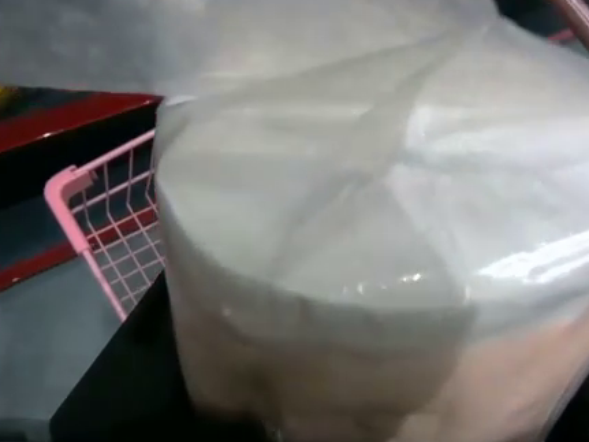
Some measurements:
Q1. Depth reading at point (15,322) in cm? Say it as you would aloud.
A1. one hundred four centimetres

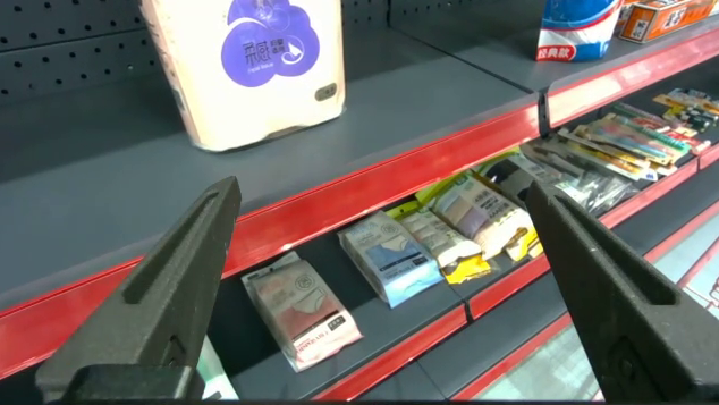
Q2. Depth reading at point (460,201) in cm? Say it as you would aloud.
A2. eighty-two centimetres

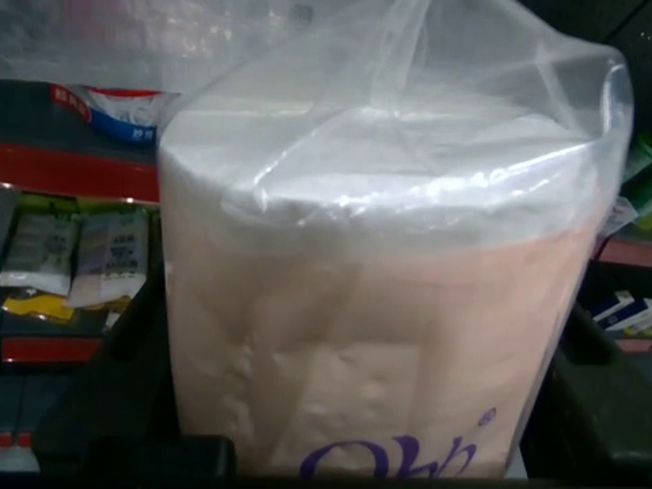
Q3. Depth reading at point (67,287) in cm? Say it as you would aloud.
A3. sixty-nine centimetres

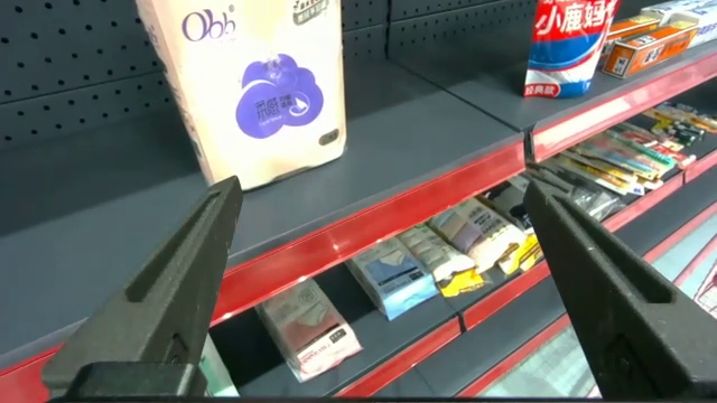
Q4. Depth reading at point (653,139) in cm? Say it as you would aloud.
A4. one hundred fourteen centimetres

